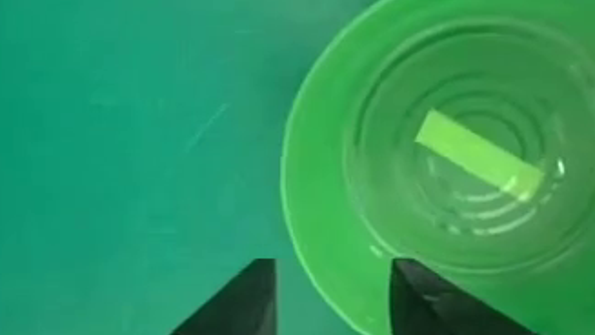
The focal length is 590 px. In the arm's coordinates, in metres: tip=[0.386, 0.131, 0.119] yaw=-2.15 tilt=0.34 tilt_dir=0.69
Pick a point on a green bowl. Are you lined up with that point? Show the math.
Green bowl: pixel (508, 144)
Going straight down, the gripper lands at: (418, 165)
Offset right in the picture ≈ 0.031 m
Offset up in the picture ≈ 0.009 m
Picture right, in the arm's axes = (cos(yaw), sin(yaw)) = (cos(-2.15), sin(-2.15)) = (-0.547, -0.837)
Picture up, in the arm's axes = (-sin(yaw), cos(yaw)) = (0.837, -0.547)
Move = offset right × picture right + offset up × picture up = 0.031 × (-0.547, -0.837) + 0.009 × (0.837, -0.547) = (-0.009, -0.031) m
New position = tip + move = (0.386, 0.131) + (-0.009, -0.031) = (0.377, 0.100) m
Length of the move = √((-0.009)² + (-0.031)²) = 0.032 m
Lined up (within 0.02 m)? 0.032 ≥ 0.02, so no
